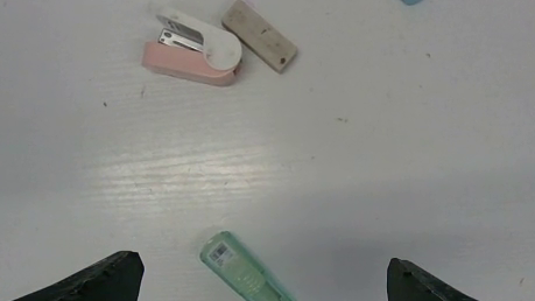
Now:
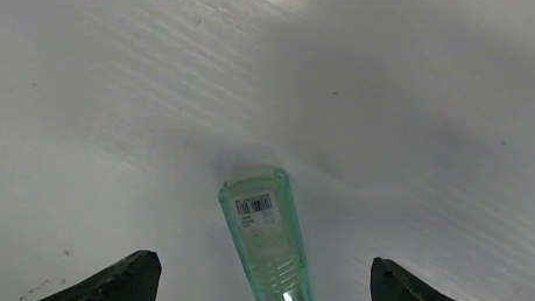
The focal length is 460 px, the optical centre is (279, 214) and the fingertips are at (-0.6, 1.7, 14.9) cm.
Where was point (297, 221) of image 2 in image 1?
[245, 248]
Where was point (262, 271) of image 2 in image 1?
[244, 285]
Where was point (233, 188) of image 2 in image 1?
[204, 250]
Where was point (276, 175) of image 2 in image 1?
[222, 234]
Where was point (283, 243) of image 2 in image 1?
[243, 263]
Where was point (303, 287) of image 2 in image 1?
[270, 282]
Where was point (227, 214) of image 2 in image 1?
[209, 264]
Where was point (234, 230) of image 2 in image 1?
[217, 270]
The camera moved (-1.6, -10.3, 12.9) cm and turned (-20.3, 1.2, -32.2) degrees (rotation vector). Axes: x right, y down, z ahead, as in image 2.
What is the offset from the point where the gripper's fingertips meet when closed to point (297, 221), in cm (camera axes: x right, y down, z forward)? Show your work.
Same point in image 1: (245, 248)
Lens distortion: small
Corrected for the turn = (245, 248) rotated by (20.3, -1.2, 32.2) degrees = (267, 62)
Parallax in y = 62 - 221 = -159 px
Pixels from centre = 62 - 214 = -152 px
Depth = (focal length * move down - pixels from centre * move ahead) / parallax = (460 * (-10.3) - (-152) * 12.9) / (-159) = (-4738 - (-1960.8)) / (-159) = -2777.2 / (-159) = 17.5 cm
Right of the camera = (x - centre x) * depth / focal length = (297 - 279) * 17.5 / 460 = 0.7 cm
Down from the camera = (y - centre y) * depth / focal length = (221 - 214) * 17.5 / 460 = 0.3 cm
From the fingertips = (right, down, depth) - fingertips = (0.7, 0.3, 17.5) - (-0.6, 1.7, 14.9) = (1.3, -1.4, 2.6) cm
Between the fingers? no
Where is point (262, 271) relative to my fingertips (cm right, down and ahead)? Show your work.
Same point in image 1: (244, 285)
Lens distortion: small
Corrected for the turn = (244, 285) rotated by (20.3, -1.2, 32.2) degrees = (247, 96)
Parallax in y = 96 - 271 = -175 px
Pixels from centre = 96 - 214 = -118 px
Depth = (focal length * move down - pixels from centre * move ahead) / parallax = (460 * (-10.3) - (-118) * 12.9) / (-175) = (-4738 - (-1522.2)) / (-175) = -3215.8 / (-175) = 18.4 cm
Right of the camera = (x - centre x) * depth / focal length = (262 - 279) * 18.4 / 460 = -0.7 cm
Down from the camera = (y - centre y) * depth / focal length = (271 - 214) * 18.4 / 460 = 2.3 cm
From the fingertips = (right, down, depth) - fingertips = (-0.7, 2.3, 18.4) - (-0.6, 1.7, 14.9) = (-0.1, 0.6, 3.5) cm
Between the fingers? no
